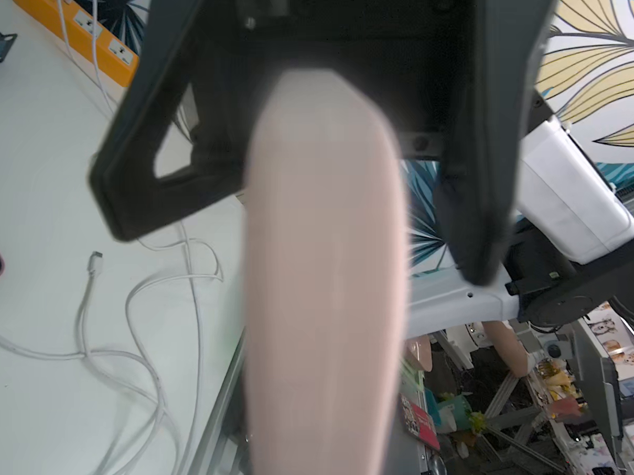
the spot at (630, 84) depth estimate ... 21.5 inches
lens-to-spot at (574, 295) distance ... 14.3 inches
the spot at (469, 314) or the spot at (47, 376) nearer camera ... the spot at (47, 376)
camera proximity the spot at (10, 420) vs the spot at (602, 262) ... the spot at (10, 420)
